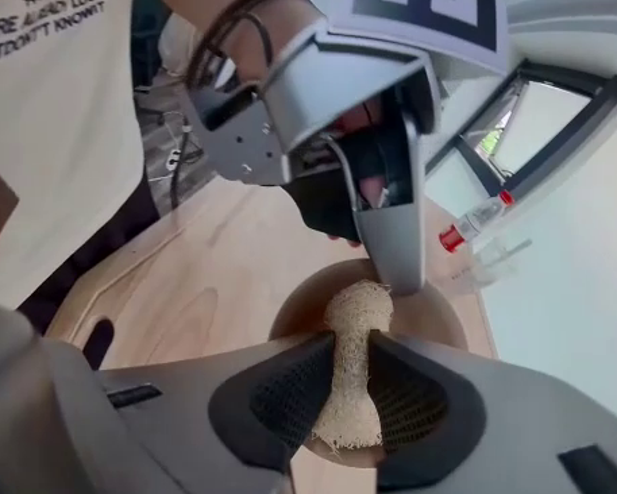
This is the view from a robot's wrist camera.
Work out which of the pale loofah scrubber at (347, 357) and point (504, 266) is closer to the camera. Answer in a sentence.
Comparing the pale loofah scrubber at (347, 357) with point (504, 266), the nearer to the camera is the pale loofah scrubber at (347, 357).
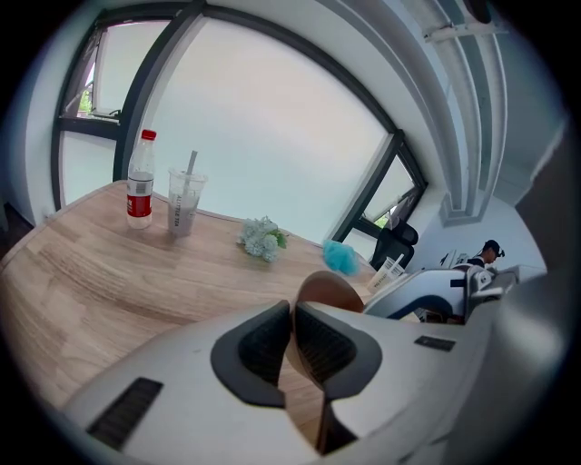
Work out which of point (315, 105) and point (400, 163) is closer to the camera. Answer in a sentence.
Comparing point (315, 105) with point (400, 163), the nearer to the camera is point (315, 105).
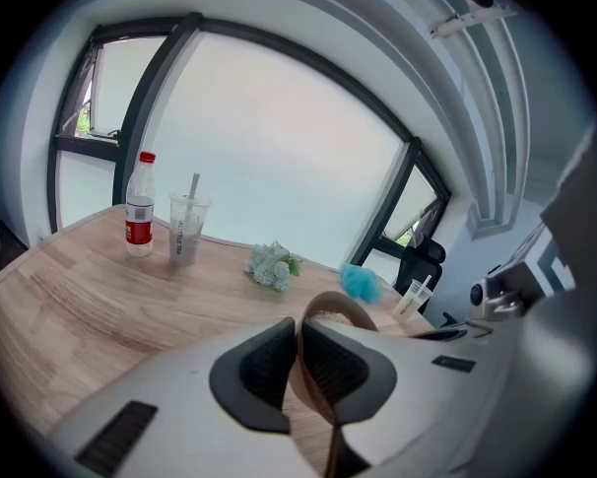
Work out which of point (318, 248) and point (165, 162) is closer to the camera. Answer in a sentence.
Comparing point (318, 248) with point (165, 162), the nearer to the camera is point (165, 162).
